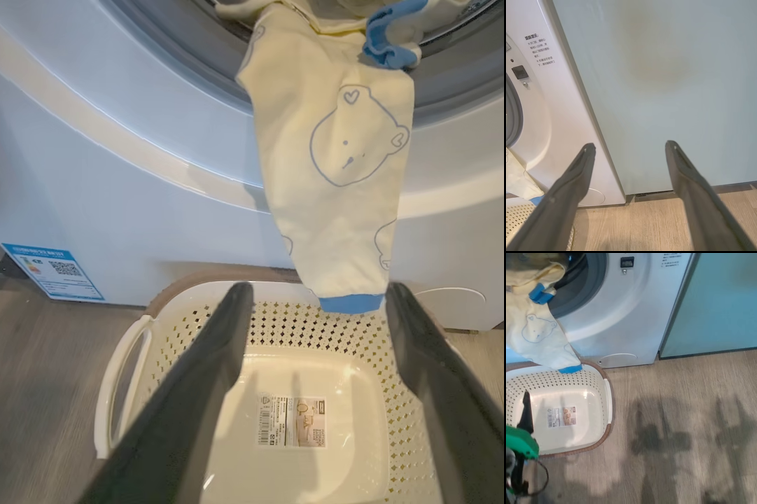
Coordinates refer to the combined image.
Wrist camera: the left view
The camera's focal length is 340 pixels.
Input: which is deeper the spot at column 303, row 318 or the hanging clothes at column 333, row 174
Output: the spot at column 303, row 318
Input: Is the spot at column 398, row 260 more remote from the camera than the spot at column 221, row 39?
Output: yes
Input: Which has the larger distance to the camera, the spot at column 436, row 240 or the spot at column 255, row 59?
Output: the spot at column 436, row 240
Input: Compute the depth of the spot at column 431, row 67 in camera coordinates.
Output: approx. 19.8 centimeters
